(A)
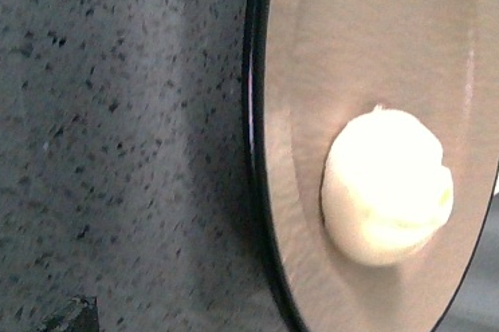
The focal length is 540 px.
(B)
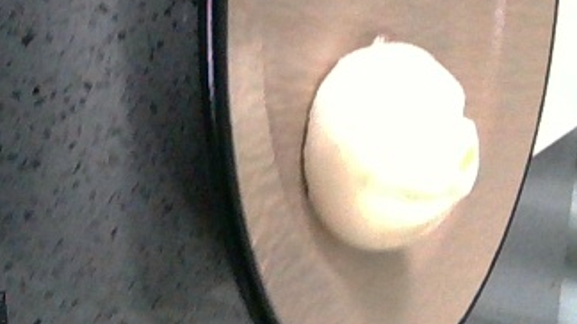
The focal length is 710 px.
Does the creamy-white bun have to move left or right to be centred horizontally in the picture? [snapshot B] left
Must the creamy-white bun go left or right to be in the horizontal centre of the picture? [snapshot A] left
